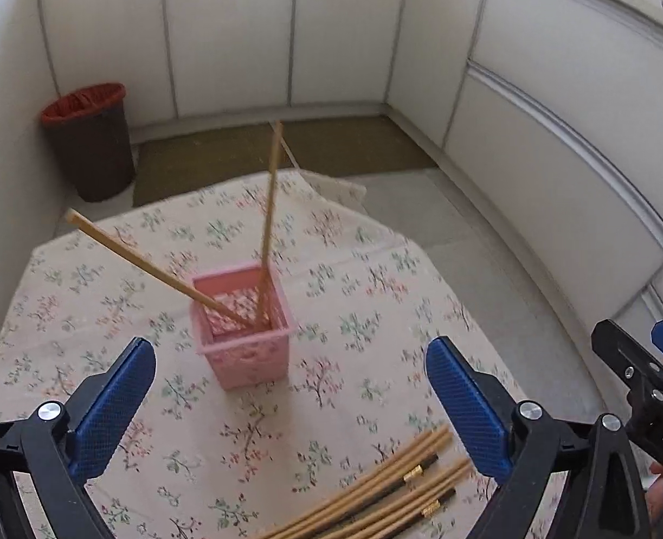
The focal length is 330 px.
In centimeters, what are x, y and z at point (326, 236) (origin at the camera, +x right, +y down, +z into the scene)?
(-0.6, -4.4, 45.4)

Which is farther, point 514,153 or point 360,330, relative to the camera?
point 514,153

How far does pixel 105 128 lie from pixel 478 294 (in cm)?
103.7

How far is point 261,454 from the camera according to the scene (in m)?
0.271

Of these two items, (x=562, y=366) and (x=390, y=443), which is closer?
(x=390, y=443)

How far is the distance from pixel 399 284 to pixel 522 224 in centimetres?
57.3

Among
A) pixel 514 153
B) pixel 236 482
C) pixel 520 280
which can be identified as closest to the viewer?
pixel 236 482

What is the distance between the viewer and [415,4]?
844 millimetres

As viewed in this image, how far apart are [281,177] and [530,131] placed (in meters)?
0.624

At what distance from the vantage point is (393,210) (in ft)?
3.029

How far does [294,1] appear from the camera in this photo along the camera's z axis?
79.2 cm

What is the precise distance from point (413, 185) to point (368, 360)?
790 millimetres

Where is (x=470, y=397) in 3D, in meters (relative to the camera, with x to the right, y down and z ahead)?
(0.040, 0.036, 0.084)

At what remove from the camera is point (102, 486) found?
21.2 centimetres

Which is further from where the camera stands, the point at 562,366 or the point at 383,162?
the point at 383,162

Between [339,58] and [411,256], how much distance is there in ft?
2.998

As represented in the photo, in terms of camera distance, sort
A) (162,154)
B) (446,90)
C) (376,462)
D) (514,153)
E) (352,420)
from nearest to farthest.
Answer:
1. (376,462)
2. (352,420)
3. (514,153)
4. (446,90)
5. (162,154)

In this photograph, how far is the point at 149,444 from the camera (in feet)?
0.831

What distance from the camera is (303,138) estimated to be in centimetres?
110.5

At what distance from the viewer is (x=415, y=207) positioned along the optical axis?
3.093 ft

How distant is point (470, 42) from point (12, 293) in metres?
1.302

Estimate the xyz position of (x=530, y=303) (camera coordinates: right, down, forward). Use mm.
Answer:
(527, 97, 768)

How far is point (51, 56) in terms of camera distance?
581 millimetres
